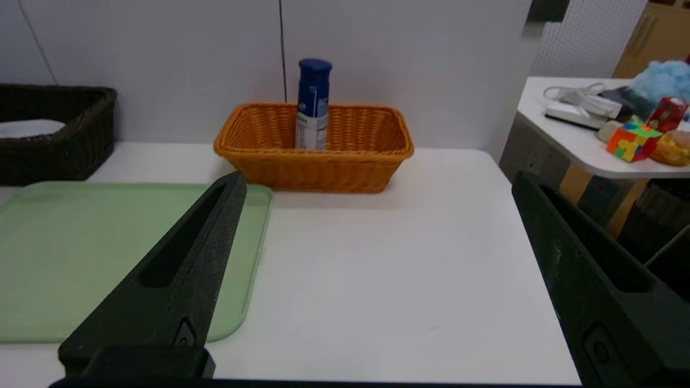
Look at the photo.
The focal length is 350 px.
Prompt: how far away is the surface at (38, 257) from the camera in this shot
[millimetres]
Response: 423 millimeters

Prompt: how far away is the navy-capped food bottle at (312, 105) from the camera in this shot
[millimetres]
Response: 515 millimeters

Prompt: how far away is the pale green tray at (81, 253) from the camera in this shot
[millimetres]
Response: 431 millimeters

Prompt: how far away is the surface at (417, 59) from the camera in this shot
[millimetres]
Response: 612 millimeters

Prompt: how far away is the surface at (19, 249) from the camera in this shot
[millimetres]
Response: 433 millimeters

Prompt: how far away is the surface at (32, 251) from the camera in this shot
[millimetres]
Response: 430 millimeters

